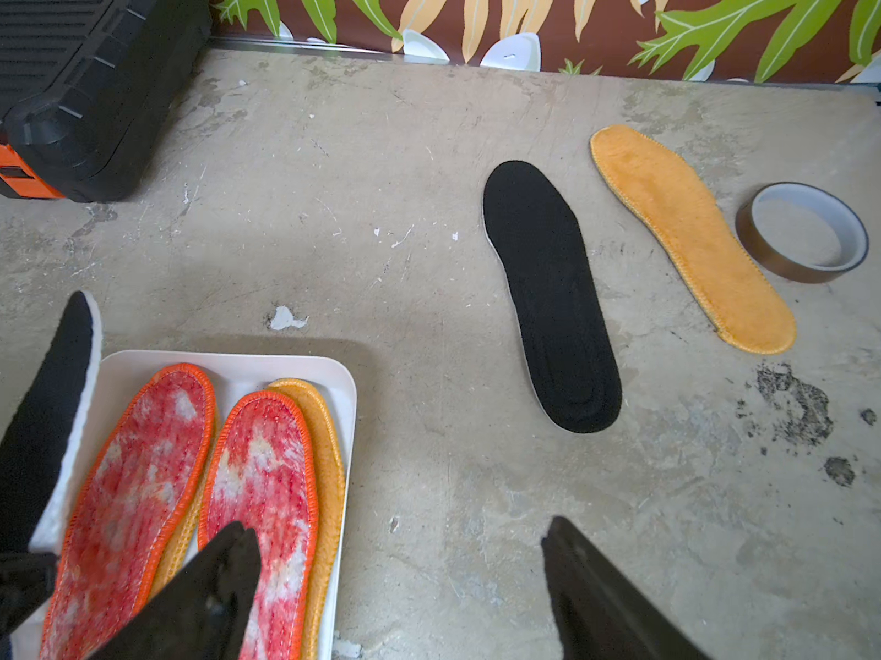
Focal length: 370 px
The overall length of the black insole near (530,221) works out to 9.4 inches.
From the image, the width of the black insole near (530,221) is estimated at 2.6 inches.
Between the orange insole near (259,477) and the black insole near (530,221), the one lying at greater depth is the black insole.
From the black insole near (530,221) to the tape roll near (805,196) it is 9.4 inches.
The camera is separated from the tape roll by 12.7 inches.
